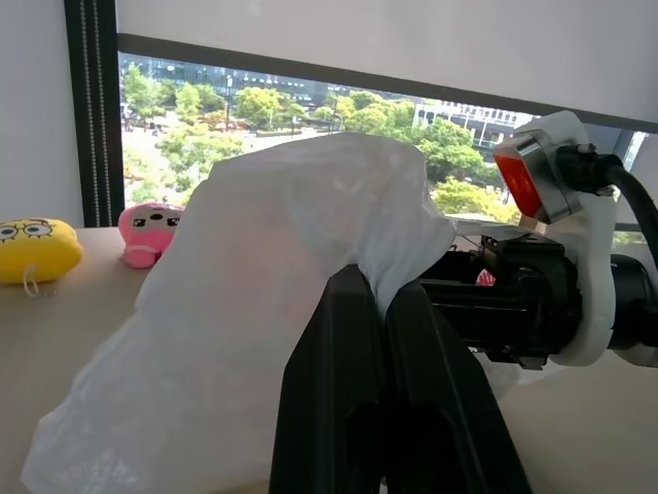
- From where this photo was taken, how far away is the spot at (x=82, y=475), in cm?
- About 13.7 cm
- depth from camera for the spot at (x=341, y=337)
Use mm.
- About 67 mm
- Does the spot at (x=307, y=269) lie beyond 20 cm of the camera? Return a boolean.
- False
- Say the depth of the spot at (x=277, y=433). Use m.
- About 0.060 m
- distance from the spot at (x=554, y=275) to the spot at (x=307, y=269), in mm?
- About 109 mm
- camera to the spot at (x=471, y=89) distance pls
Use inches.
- About 32.4 in
